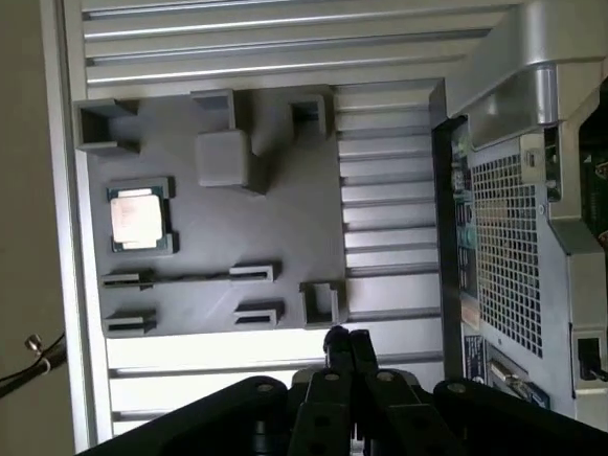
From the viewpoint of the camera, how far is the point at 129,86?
1.155 feet

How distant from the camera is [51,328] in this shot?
3.816ft

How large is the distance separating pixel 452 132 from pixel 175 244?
242mm

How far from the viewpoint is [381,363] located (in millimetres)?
352

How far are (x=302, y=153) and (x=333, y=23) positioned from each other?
11.4cm

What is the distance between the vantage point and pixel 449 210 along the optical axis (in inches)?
13.01

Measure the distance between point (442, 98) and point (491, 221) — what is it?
0.102m

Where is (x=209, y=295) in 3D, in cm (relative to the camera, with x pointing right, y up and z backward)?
(-7.9, -5.7, -34.8)

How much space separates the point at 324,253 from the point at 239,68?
6.81 inches

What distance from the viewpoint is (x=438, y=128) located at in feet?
1.063

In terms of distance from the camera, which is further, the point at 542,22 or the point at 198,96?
the point at 198,96

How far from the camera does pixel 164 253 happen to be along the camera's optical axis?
1.113 feet

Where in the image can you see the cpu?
[138, 220]

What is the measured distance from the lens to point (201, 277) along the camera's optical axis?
33.7 centimetres

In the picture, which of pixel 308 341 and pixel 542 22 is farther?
pixel 308 341

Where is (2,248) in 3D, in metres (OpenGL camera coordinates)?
(-0.859, -0.058, -1.165)

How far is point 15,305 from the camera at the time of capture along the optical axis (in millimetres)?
1167

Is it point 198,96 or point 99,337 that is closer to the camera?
point 198,96
